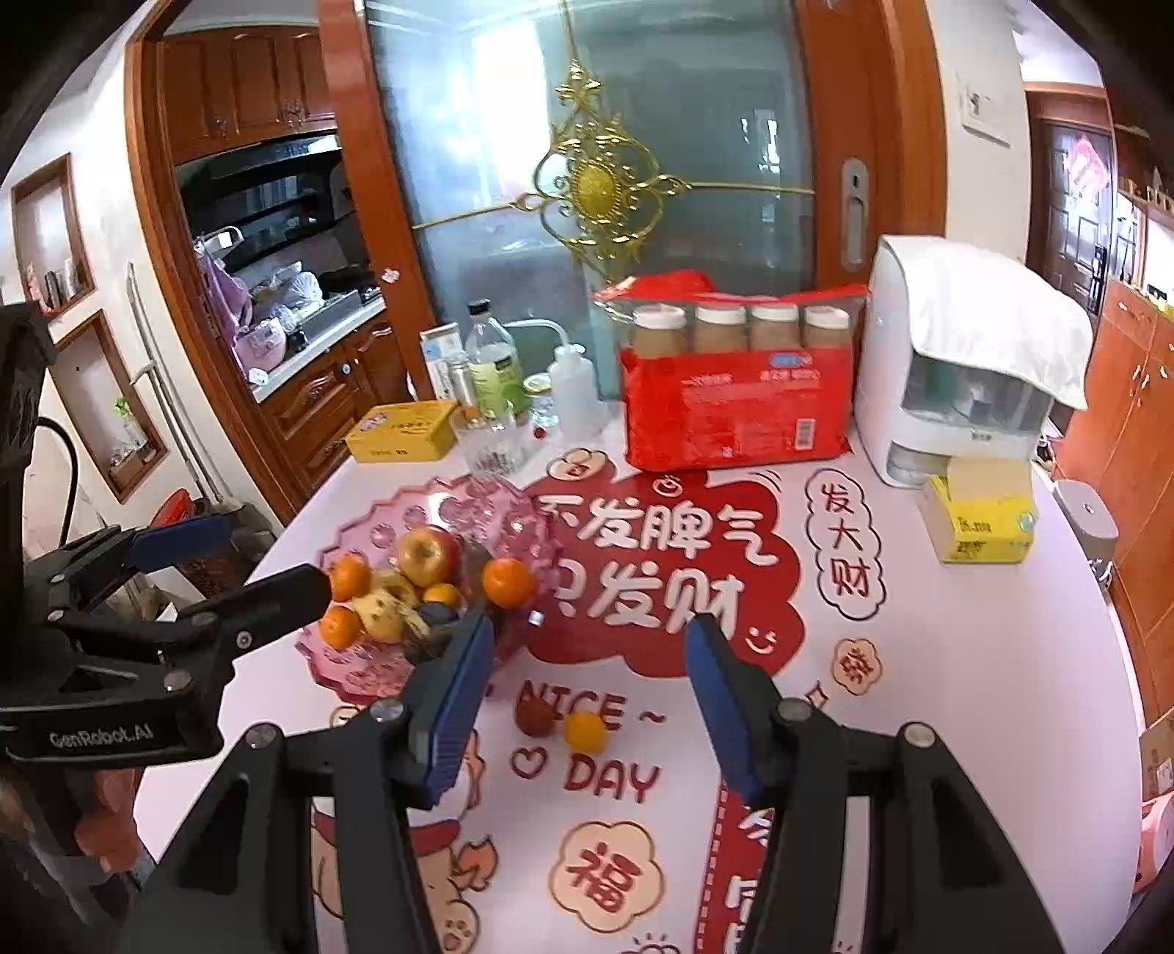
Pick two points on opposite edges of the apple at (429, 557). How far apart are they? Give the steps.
Physical span ≈ 6.0 cm
Opposite edges: (429, 525), (429, 586)
Span in pixels = 586 - 525 = 61 px
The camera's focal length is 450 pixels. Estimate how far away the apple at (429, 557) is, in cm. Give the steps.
Depth = focal length * physical span / span in pixels = 450 * 6.0 / 61 = 44.3 cm
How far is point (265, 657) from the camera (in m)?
0.404
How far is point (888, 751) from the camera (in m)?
0.064
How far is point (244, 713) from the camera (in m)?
0.348
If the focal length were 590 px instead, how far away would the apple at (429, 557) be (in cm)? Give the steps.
Depth = focal length * physical span / span in pixels = 590 * 6.0 / 61 = 58.0 cm
